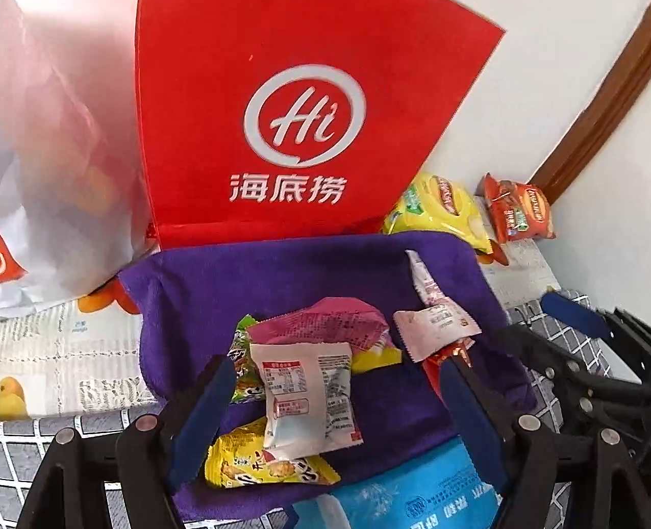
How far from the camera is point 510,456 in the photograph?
5.8 centimetres

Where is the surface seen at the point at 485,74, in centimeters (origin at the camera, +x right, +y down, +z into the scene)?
(20.6, -25.2, 31.7)

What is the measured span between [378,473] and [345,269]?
0.195 meters

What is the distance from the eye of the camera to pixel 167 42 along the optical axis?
0.122 m

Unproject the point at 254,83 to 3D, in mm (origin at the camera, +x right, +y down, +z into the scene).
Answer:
(-44, -110, 165)

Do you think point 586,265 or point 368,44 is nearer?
point 368,44

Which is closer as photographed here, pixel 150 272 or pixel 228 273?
pixel 150 272

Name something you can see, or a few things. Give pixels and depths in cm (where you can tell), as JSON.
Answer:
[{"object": "pink packet", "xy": [332, 324], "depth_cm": 21.0}, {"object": "white plastic bag", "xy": [11, 176]}, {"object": "yellow packet", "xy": [260, 464], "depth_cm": 15.6}, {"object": "purple towel", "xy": [266, 278], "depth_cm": 28.3}, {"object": "white packet", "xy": [306, 401], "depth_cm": 17.2}, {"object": "blue tissue pack", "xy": [419, 497], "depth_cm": 15.9}]

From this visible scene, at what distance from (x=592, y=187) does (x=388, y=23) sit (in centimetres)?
59.7

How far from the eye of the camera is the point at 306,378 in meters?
0.178

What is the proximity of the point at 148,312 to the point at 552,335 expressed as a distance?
1.636 ft

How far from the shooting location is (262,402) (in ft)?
0.727

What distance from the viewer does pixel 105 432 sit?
16.6 cm

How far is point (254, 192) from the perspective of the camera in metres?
0.242

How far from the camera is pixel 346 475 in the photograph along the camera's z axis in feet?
0.596

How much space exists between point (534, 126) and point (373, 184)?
0.398 m

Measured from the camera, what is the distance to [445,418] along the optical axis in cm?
25.1

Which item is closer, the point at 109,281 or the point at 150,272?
the point at 150,272
